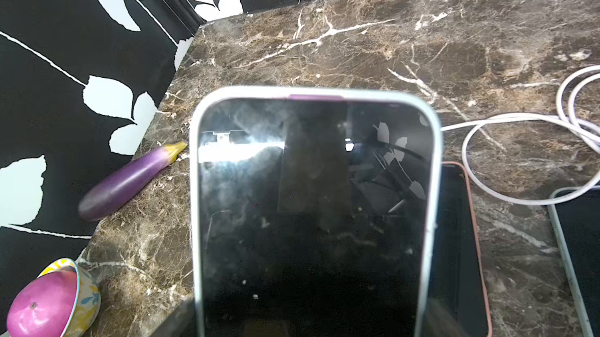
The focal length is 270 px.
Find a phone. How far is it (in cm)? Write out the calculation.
Position in the image: (274, 136)
Edges: (192, 238), (434, 238)
Span in pixels = 434 - 192 = 242 px
Real span ≈ 7.0 cm
Distance from the camera = focal length * real span / span in pixels = 270 * 7.0 / 242 = 7.8 cm
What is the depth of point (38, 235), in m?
0.435
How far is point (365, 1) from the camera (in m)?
0.442
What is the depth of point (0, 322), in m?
0.400
